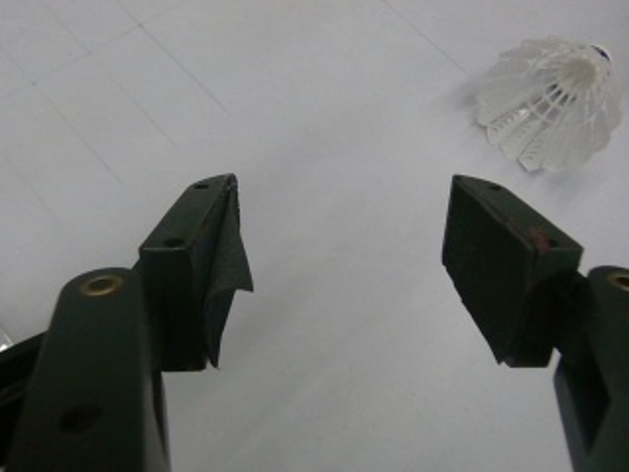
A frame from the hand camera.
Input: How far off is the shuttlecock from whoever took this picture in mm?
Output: 231
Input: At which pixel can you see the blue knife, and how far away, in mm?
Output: can't see any blue knife
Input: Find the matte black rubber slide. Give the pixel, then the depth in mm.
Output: not found
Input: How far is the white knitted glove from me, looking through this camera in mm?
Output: no white knitted glove visible
